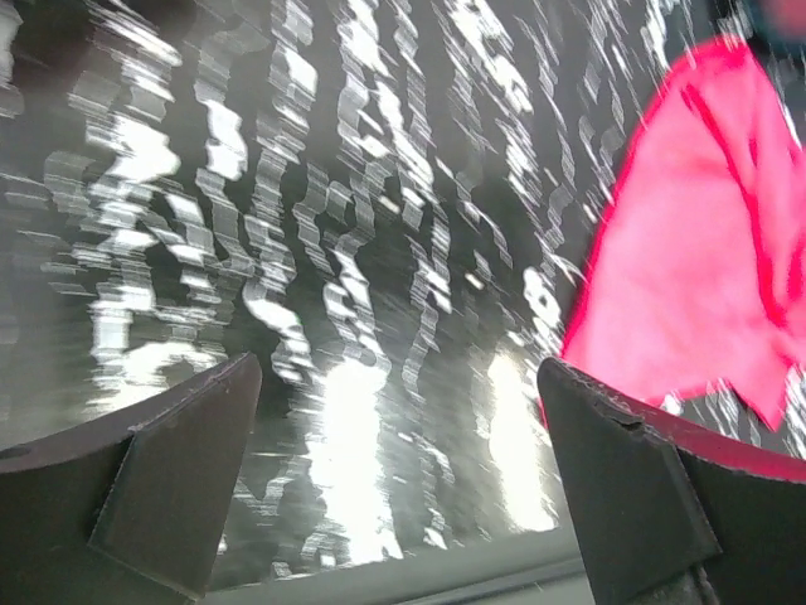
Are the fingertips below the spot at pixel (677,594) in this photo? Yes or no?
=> No.
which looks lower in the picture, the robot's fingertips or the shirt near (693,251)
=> In the picture, the robot's fingertips appear lower than the shirt near (693,251).
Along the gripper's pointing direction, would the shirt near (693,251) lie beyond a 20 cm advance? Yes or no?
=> yes
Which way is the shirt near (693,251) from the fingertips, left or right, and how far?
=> Roughly 0.264 m right for the shirt near (693,251).
